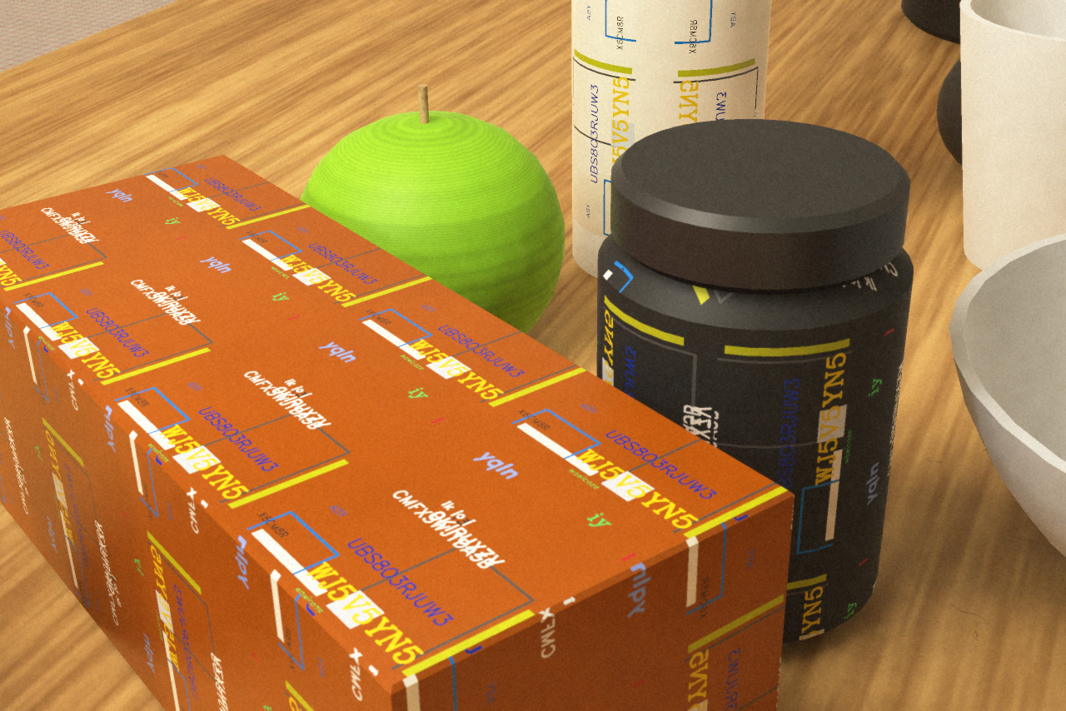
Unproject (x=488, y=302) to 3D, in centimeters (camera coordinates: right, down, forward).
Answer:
(-1.2, -1.4, 38.2)

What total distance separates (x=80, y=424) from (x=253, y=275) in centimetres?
5.2

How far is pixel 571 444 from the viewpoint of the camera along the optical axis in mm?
249

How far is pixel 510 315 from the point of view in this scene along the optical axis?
0.390 m

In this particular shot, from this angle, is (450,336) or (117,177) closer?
(450,336)

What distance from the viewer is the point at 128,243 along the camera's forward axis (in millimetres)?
327

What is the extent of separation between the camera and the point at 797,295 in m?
0.266

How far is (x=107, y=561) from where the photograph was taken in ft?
0.961

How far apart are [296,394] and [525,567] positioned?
2.67 inches

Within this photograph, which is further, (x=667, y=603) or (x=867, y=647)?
(x=867, y=647)

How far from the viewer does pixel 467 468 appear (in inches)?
9.56

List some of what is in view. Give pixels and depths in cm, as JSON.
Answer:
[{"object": "jar", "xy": [769, 324], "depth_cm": 26.4}]

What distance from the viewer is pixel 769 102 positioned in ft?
2.033

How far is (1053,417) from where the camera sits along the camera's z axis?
35.1cm

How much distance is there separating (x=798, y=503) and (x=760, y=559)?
0.158 ft

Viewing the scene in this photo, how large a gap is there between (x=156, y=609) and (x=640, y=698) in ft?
0.323

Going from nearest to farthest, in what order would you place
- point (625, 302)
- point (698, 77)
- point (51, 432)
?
point (625, 302) < point (51, 432) < point (698, 77)

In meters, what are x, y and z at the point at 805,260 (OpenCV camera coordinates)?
(0.049, -0.017, 0.261)
